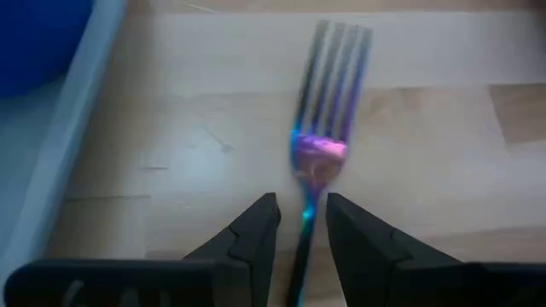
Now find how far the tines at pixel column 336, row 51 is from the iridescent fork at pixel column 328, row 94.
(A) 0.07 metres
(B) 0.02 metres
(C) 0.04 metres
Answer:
B
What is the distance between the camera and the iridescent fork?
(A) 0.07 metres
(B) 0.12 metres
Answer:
B
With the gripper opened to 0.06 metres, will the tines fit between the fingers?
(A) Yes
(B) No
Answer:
A
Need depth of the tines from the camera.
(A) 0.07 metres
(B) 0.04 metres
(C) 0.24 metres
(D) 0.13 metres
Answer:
D
